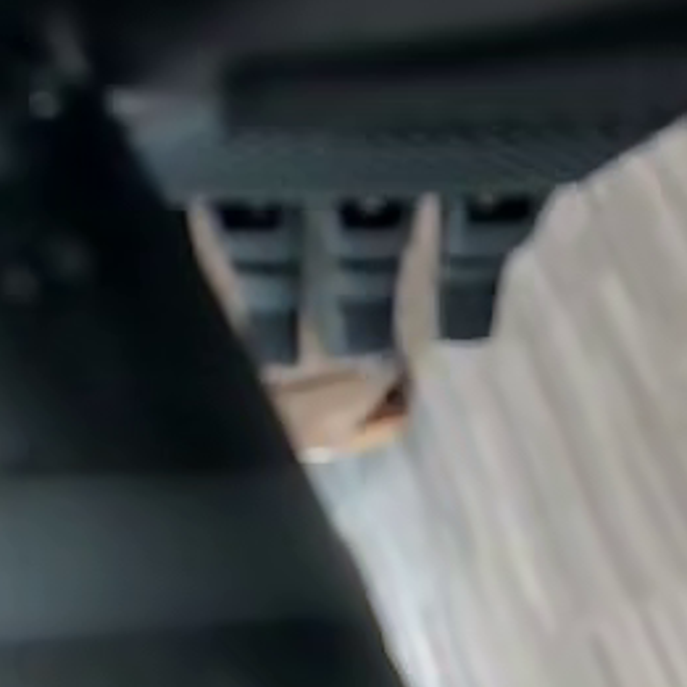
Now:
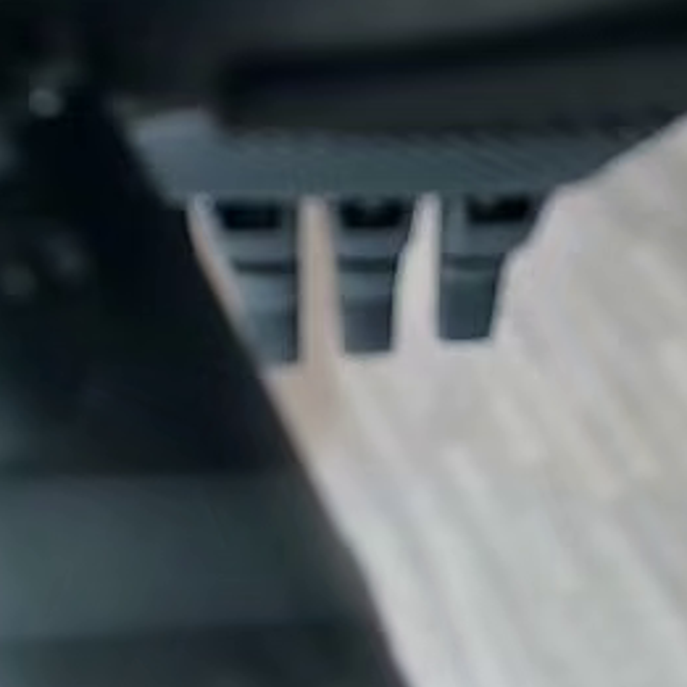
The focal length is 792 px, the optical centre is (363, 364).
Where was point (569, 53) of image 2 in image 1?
on the gripper
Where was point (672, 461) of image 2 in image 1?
out of view
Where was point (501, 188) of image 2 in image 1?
on the gripper
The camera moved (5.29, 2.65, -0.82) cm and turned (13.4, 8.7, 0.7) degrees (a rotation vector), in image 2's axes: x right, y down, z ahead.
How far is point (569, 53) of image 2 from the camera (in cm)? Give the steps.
Match in image 1: it moves with the camera, so can't triangulate
Depth ≈ 6.0 cm
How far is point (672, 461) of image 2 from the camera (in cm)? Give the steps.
Match in image 1: out of view, so can't triangulate
Depth ≈ 77.0 cm
